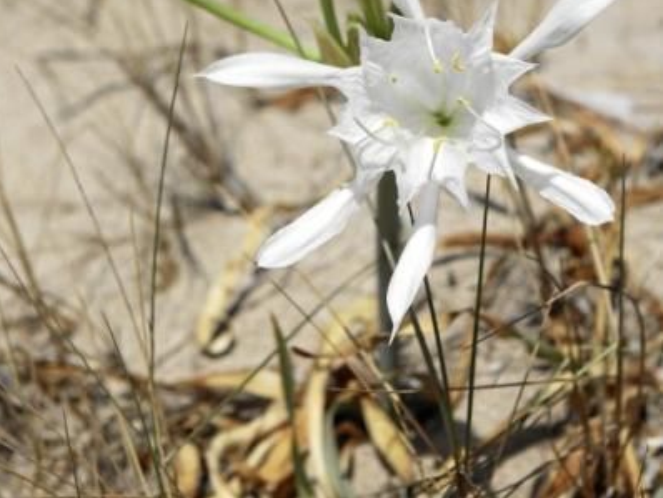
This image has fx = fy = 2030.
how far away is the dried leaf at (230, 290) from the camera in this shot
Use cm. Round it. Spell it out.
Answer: Fifty-seven centimetres.
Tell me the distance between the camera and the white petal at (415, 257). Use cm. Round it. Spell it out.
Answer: Forty-three centimetres.
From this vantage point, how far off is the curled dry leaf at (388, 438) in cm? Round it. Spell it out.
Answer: Fifty-one centimetres.
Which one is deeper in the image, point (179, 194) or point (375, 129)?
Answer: Point (179, 194).
